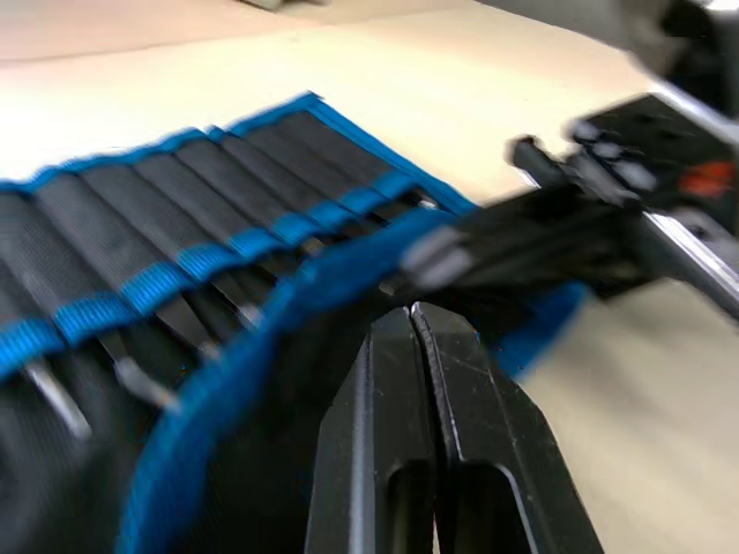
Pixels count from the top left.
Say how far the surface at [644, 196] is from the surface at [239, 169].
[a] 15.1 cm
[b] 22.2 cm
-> a
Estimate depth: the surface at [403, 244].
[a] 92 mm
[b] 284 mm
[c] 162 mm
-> c
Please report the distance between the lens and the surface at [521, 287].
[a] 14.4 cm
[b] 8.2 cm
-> a
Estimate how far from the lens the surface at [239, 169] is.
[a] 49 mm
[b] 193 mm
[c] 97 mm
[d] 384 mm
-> b
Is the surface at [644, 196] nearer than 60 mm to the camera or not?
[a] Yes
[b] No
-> b
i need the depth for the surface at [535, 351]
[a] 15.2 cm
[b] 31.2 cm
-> a
